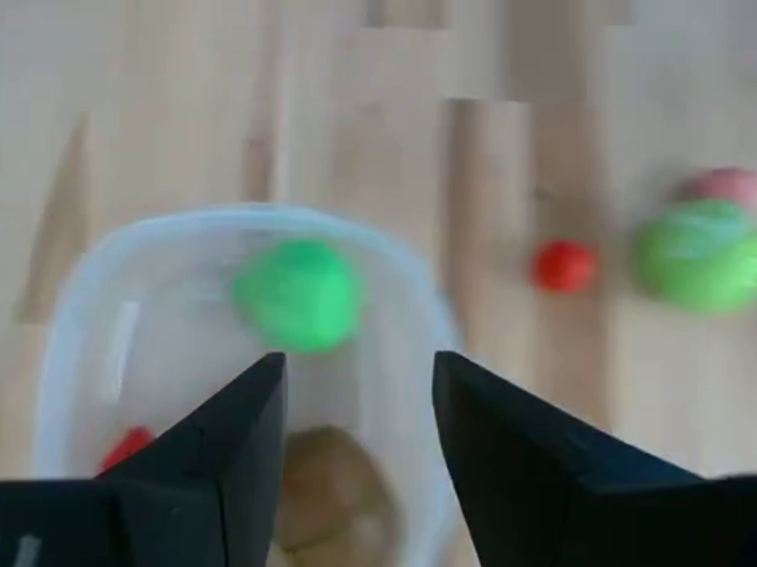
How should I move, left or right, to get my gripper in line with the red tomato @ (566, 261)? Right.
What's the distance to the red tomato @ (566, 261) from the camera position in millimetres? Around 245 millimeters.
